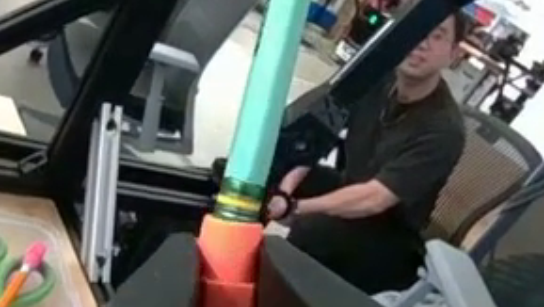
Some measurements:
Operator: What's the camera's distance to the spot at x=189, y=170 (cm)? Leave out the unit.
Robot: 72.5
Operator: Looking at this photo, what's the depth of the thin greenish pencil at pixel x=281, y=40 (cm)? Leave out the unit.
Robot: 10.7
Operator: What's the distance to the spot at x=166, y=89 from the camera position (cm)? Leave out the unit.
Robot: 200.7
